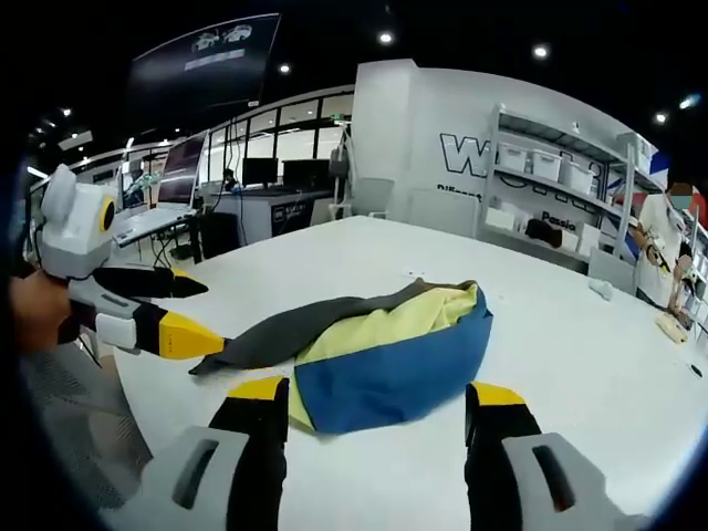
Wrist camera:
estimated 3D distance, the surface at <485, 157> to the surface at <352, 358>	265.8 centimetres
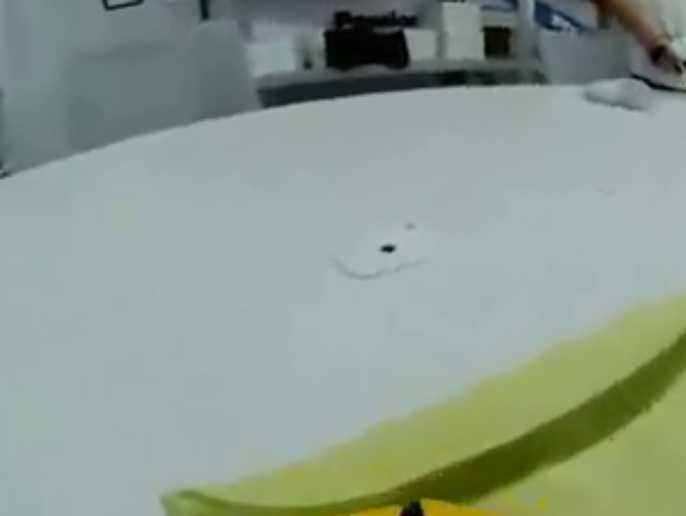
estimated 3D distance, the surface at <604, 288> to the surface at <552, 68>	105.2 centimetres
